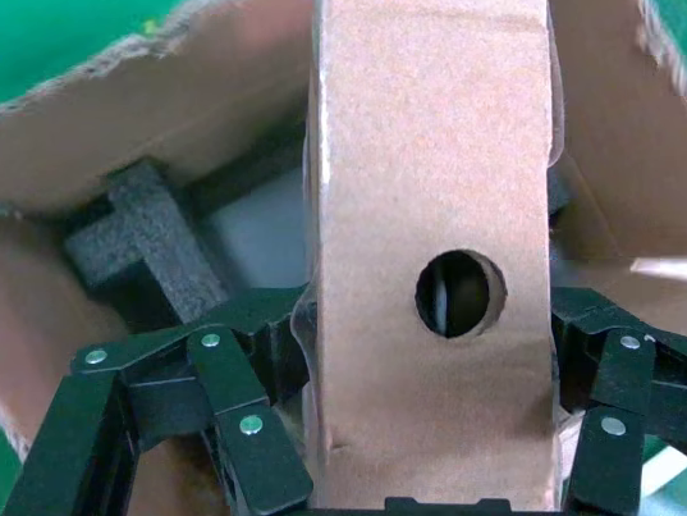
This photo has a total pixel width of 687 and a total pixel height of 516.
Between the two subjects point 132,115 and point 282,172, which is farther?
point 282,172

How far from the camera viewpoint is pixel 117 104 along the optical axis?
32.0cm

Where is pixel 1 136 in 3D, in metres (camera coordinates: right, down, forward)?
(-0.175, -0.063, 0.298)

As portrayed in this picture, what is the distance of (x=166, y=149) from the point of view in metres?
0.410

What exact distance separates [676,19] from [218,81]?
46.7 centimetres

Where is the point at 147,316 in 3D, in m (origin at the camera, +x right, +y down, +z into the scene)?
(-0.156, 0.047, 0.462)

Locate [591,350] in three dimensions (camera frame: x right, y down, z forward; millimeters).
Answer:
(52, 19, 113)

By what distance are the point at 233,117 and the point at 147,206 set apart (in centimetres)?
8.9

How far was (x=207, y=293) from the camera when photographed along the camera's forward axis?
415mm

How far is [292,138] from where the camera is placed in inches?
20.43

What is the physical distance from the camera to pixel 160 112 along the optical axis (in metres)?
0.353

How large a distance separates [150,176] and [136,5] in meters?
0.191

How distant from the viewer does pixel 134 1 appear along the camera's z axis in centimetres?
49.9

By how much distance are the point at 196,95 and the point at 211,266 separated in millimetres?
127

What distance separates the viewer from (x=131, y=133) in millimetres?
362

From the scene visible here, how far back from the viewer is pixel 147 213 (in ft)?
1.351

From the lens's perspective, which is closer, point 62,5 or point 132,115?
point 132,115

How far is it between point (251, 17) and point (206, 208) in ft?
0.833

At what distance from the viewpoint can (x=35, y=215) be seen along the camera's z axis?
413 mm

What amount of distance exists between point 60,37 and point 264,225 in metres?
0.238
